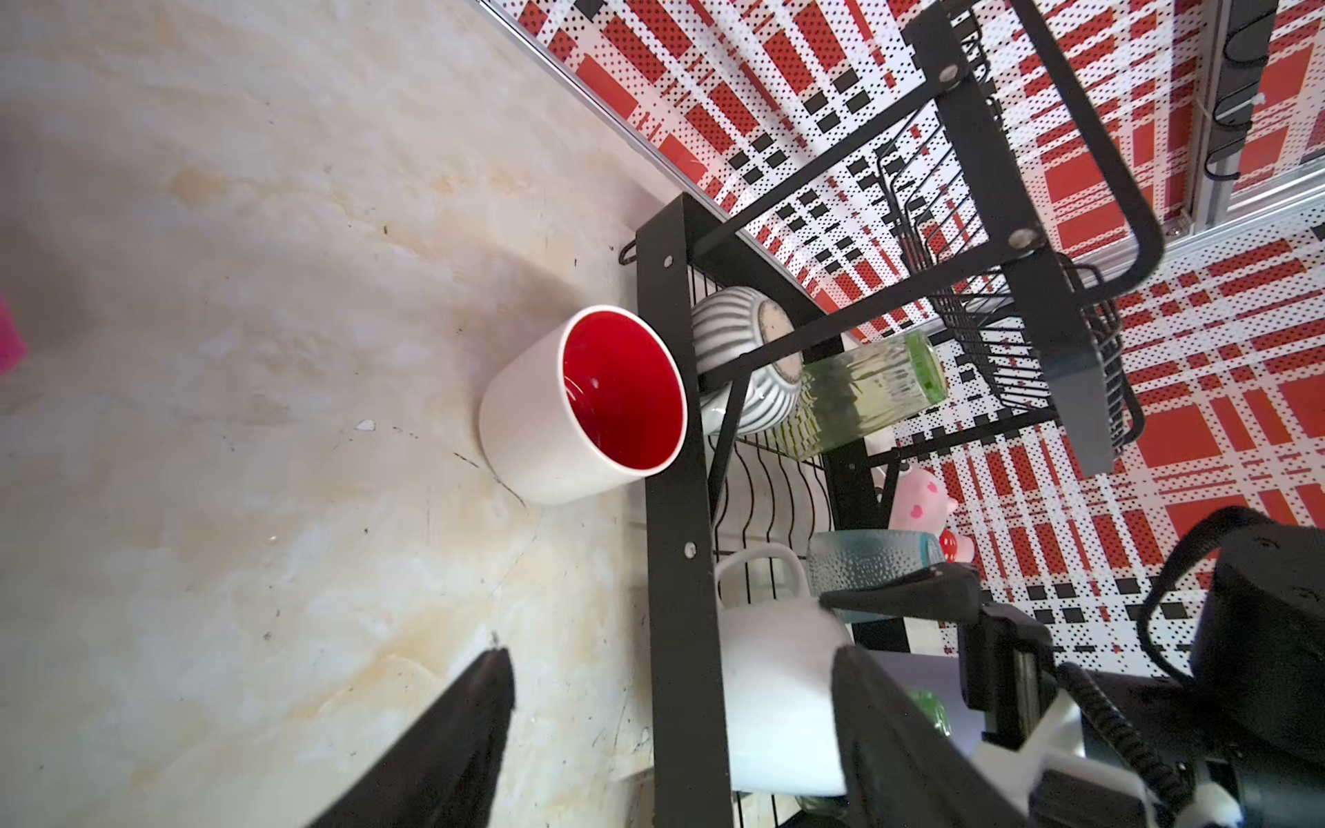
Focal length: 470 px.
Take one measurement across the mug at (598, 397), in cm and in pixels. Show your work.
Real span ≈ 11.0 cm
Edges: (480, 439), (678, 370)
Span in the image = sqrt((678 - 480)^2 + (439 - 370)^2) = 210 px
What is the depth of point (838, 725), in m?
0.091
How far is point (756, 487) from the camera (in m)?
0.402
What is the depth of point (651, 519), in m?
0.286
